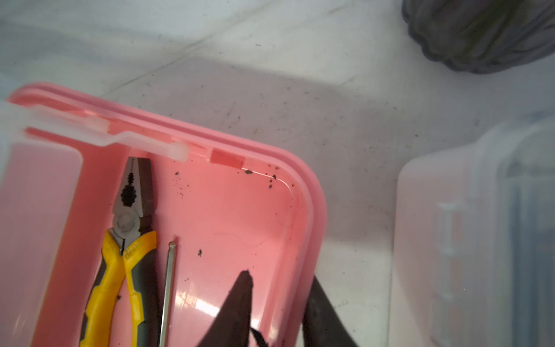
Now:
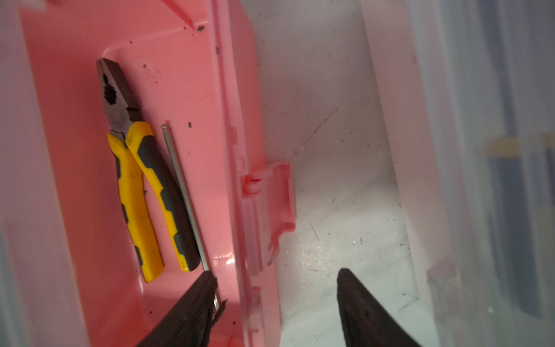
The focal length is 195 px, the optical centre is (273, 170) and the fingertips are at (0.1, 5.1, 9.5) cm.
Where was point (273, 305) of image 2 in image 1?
out of view
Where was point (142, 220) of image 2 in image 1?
[100, 337]
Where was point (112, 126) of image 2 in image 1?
[115, 227]
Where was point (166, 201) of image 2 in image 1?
[140, 336]
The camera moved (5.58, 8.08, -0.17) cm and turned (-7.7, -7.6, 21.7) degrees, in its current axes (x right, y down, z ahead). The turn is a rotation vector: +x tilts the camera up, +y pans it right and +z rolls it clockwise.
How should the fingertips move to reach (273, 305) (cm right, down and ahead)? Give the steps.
Same point in image 1: out of view, so can't triangulate
Estimated depth ≈ 15.2 cm
Right of the camera ≈ 0.0 cm
Down from the camera ≈ 9.9 cm
From the fingertips = (right, down, depth) - fingertips = (0.0, 9.9, 15.2) - (0.1, 5.1, 9.5) = (-0.1, 4.8, 5.7) cm
Is that point where the fingertips would close? no
